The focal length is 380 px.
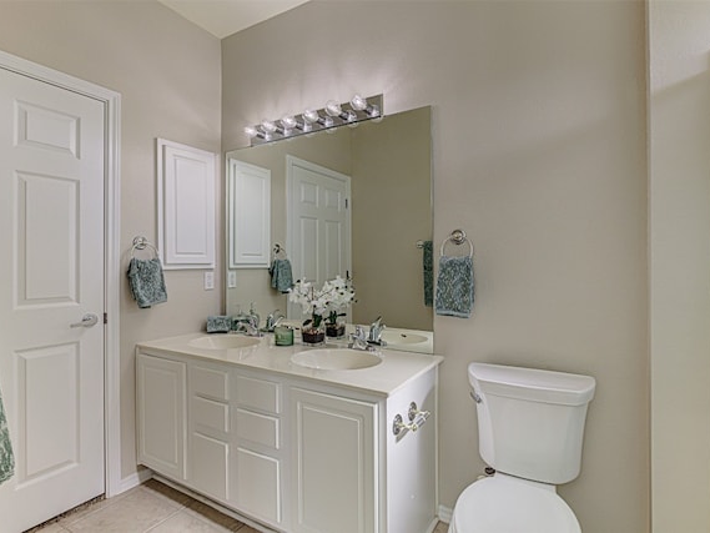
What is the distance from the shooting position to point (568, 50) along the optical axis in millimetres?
1501

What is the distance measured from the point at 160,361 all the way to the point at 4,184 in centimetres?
105

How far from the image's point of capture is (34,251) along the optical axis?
1.76 metres

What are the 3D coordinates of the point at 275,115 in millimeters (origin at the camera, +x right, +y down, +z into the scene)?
(-496, -945, 2365)

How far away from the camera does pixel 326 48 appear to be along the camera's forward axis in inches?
84.2

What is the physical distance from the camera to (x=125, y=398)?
2105 mm

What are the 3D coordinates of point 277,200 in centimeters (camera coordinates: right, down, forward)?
(-47, -41, 233)

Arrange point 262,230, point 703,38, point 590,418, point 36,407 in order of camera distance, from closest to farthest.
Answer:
point 703,38 → point 590,418 → point 36,407 → point 262,230

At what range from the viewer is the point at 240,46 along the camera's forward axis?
2.52m

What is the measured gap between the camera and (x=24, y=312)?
5.69 ft

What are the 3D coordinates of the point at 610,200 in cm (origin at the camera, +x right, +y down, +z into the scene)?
(100, -26, 143)

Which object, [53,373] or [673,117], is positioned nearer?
[673,117]

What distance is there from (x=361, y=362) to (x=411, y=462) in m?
0.50

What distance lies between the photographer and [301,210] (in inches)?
87.1

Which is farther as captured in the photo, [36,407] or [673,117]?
[36,407]

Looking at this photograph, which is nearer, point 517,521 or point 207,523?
point 517,521

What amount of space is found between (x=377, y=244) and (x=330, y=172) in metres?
0.51

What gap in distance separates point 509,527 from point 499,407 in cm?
39

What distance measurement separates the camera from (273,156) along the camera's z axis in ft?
7.76

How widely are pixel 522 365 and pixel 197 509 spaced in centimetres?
175

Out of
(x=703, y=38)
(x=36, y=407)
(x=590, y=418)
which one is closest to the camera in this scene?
(x=703, y=38)

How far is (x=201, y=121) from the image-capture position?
250 cm

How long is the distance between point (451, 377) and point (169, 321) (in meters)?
1.67
